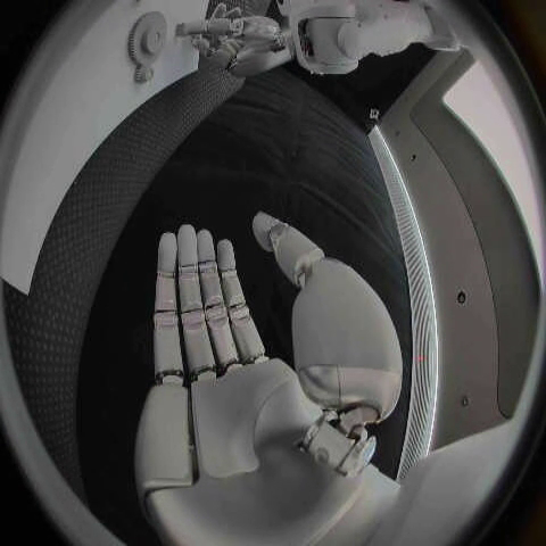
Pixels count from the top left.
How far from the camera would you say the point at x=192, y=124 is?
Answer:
The camera is 29.5cm from the point at x=192, y=124.
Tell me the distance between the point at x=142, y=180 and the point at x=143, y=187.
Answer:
The distance is about 1.3cm.
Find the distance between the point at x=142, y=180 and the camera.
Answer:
The point at x=142, y=180 sits about 20.4cm away.
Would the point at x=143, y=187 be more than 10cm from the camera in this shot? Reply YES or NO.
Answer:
YES
